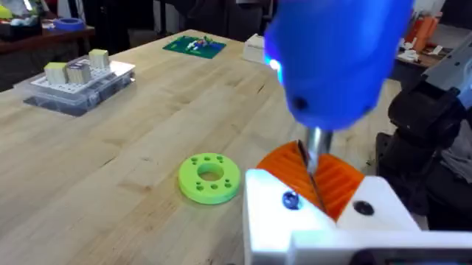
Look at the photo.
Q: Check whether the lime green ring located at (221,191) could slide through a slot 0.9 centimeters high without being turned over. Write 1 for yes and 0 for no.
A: 0
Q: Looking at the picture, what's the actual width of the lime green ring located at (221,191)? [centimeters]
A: 8.4 centimeters
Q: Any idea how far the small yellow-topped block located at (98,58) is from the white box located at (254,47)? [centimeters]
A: 44.8 centimeters
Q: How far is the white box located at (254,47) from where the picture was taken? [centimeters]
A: 82.7 centimeters
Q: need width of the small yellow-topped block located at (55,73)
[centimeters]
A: 3.7 centimeters
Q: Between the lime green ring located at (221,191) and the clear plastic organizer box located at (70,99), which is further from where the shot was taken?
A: the clear plastic organizer box
